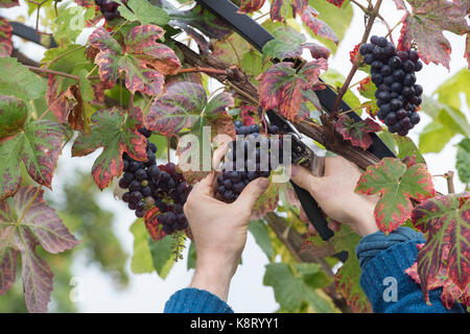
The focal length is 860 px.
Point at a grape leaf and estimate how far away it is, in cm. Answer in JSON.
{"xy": [135, 58], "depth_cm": 124.0}
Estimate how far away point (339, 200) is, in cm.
134.7
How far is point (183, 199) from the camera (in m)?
1.350
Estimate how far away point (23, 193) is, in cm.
146.1
